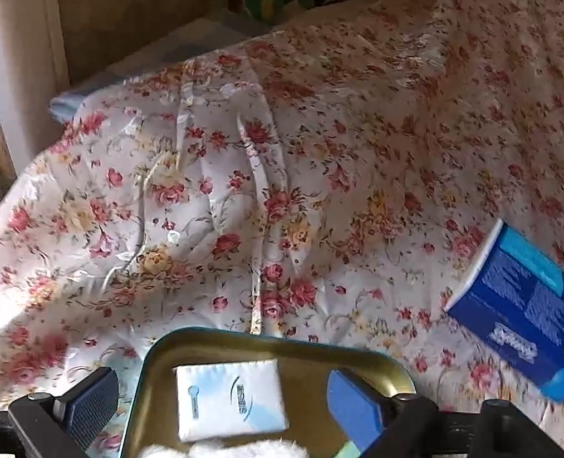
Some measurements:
Is the bedspread at x=390, y=138 out past 950 mm from the camera? no
Looking at this photo, what's the depth of the white tissue packet at x=231, y=402? 258 mm
How far is the teal-rimmed tin at x=278, y=341 from where the picture was taken? 296 mm
Checking: how far is the spot at pixel x=382, y=346 from my camera right now? 334 mm
What is the direct line distance between the white tissue packet at x=231, y=402 and the teal-rimmed tin at x=278, y=341? 59 mm
